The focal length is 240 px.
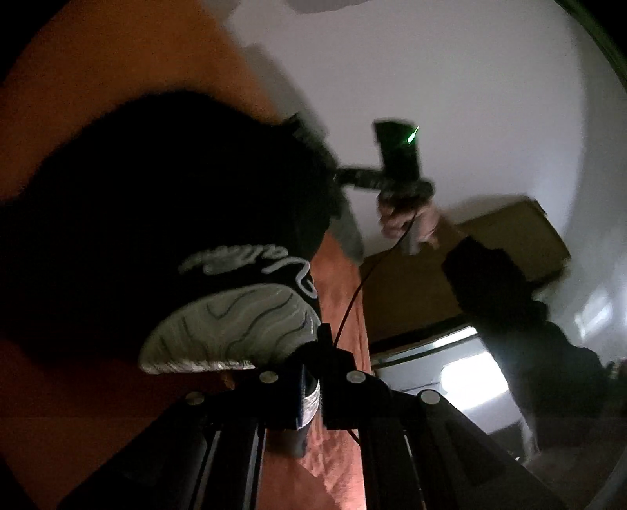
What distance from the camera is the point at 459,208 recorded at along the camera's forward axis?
1.150 metres

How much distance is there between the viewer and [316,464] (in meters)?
0.320

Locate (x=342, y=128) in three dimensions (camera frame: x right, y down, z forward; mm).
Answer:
(124, -560, 871)

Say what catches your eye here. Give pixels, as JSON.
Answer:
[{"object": "grey wavy-patterned panel", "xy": [231, 325]}, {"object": "brown cupboard", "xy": [509, 235]}, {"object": "black garment", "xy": [164, 204]}, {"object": "orange bed cover", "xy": [93, 79]}, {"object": "dark sleeve", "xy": [509, 306]}]

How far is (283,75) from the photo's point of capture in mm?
687

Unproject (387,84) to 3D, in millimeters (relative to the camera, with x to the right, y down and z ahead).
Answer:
(291, -700, 706)

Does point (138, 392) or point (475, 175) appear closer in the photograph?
point (138, 392)

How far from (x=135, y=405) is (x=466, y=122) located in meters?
1.302

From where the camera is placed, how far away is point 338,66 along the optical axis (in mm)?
666

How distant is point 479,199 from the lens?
1095 mm

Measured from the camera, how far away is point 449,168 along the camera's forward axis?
0.965 metres

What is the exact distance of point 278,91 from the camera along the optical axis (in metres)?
0.740

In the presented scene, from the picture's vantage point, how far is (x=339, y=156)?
38.45 inches

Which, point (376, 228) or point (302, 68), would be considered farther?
point (376, 228)

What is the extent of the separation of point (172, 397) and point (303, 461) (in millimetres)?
260

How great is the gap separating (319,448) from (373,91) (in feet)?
3.618

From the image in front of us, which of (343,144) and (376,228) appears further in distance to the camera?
(376,228)

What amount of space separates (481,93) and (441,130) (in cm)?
29.8
